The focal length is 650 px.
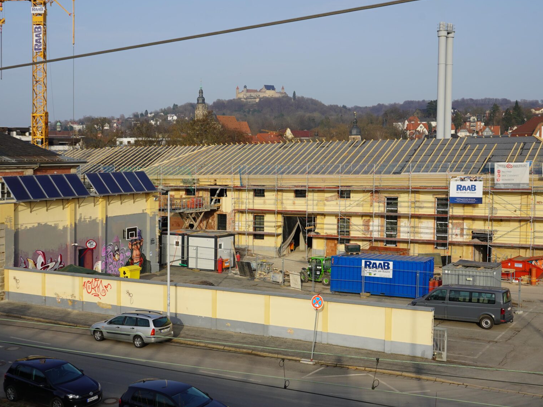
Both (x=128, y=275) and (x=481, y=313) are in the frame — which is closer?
(x=481, y=313)

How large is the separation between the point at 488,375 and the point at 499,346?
371 cm

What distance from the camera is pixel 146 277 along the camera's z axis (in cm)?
3927

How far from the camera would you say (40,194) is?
3315cm

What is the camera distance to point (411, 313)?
2240cm

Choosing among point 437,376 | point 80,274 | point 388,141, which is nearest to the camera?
point 437,376

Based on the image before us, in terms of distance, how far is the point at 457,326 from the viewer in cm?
2685

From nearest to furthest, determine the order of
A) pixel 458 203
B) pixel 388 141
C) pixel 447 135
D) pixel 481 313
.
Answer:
pixel 481 313 → pixel 458 203 → pixel 388 141 → pixel 447 135

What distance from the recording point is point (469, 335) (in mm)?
25482

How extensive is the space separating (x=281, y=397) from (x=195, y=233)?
26015 millimetres

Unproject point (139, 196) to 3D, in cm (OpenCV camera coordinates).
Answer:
(-844, -45, 4134)

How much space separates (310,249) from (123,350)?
2731cm

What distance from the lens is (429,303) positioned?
2778cm

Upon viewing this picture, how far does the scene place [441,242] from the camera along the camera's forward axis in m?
42.6

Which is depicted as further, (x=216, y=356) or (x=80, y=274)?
(x=80, y=274)

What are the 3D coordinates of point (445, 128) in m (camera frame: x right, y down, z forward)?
(16.57, -7.14, 62.17)

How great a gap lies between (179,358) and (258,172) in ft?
99.3

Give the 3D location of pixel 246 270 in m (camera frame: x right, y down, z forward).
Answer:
(-1.52, 4.18, 39.79)

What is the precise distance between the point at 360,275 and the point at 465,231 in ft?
37.4

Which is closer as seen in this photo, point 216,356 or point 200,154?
point 216,356

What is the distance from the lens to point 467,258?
4205 centimetres

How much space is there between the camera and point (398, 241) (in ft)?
144

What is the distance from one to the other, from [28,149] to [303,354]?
30.7 meters
